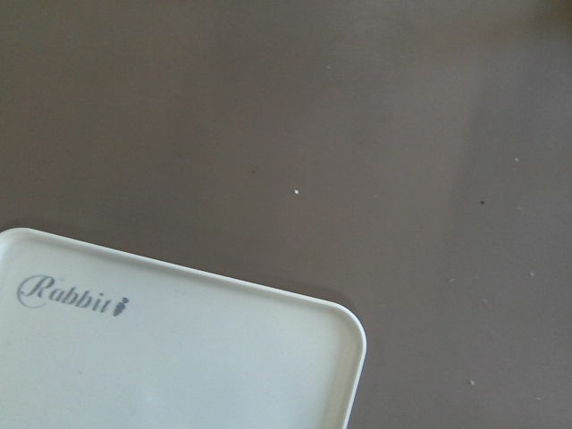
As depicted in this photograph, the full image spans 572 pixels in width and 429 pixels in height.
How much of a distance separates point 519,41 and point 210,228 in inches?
11.39

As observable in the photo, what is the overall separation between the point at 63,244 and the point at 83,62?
145 mm

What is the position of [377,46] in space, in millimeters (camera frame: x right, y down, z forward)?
(72, -133, 330)

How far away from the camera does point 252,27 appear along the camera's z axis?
329 millimetres

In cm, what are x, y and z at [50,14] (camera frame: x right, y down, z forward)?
(-18.9, -15.8, 32.8)

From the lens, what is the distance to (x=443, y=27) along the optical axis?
33.0 cm

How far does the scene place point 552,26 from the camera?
33.0cm

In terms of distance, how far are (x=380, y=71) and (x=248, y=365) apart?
0.843 ft

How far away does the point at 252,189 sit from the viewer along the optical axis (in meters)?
0.330

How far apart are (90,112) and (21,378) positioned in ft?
0.719

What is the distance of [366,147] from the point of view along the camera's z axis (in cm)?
33.0

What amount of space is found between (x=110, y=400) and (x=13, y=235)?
0.150 metres

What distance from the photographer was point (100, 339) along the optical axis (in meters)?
0.327

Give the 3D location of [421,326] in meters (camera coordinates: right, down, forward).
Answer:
(0.108, 0.091, 0.331)

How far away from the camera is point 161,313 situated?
0.328 meters

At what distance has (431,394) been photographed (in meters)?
0.331

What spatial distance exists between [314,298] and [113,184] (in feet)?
0.604

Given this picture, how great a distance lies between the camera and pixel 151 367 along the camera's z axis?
0.328m
